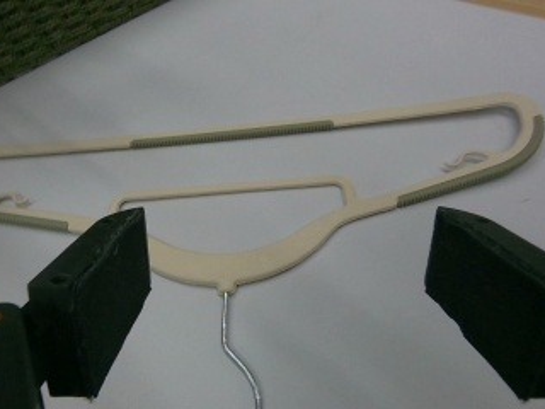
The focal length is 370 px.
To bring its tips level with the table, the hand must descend 8.5 centimeters.
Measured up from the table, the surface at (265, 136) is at 0.0 centimeters.
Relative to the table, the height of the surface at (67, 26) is 2.3 centimeters.
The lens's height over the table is 17.7 centimeters.
